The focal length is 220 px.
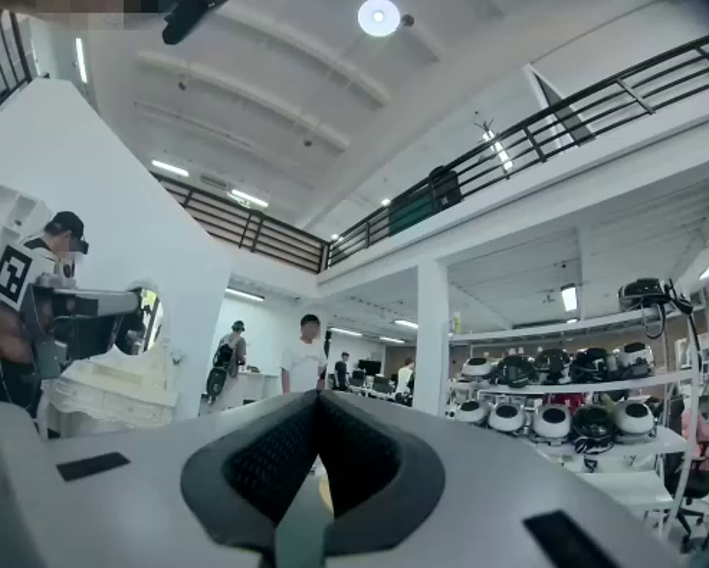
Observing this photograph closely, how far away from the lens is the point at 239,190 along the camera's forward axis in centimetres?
659.3

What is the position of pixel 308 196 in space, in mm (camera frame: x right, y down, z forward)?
(-1508, -2999, 7027)

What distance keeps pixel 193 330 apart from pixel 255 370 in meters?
3.166

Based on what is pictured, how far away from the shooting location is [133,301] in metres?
0.193

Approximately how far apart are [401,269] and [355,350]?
5.575m

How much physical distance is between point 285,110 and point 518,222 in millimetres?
5126

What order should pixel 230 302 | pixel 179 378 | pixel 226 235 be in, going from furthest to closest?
pixel 230 302 → pixel 226 235 → pixel 179 378

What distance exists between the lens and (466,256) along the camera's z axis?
2.173 meters

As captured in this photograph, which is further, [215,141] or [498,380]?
[215,141]

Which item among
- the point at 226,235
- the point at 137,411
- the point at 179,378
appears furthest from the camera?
the point at 226,235

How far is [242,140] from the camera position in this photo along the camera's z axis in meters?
4.891

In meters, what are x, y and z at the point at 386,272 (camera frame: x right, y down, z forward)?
(0.417, -0.152, 2.887)

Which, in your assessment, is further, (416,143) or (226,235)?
(416,143)

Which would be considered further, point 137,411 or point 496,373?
point 496,373

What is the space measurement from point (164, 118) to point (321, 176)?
191.45 inches

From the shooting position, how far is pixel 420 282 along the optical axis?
2.396 metres

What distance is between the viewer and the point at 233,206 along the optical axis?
146.08 inches

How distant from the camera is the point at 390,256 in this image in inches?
113.39

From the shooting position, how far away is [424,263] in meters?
2.415

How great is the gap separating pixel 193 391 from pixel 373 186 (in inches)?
264.53

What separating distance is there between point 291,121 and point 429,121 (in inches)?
132.33

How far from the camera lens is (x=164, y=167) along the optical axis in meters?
5.071

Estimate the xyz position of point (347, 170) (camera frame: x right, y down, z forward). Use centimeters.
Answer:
(-12.1, -274.4, 496.8)
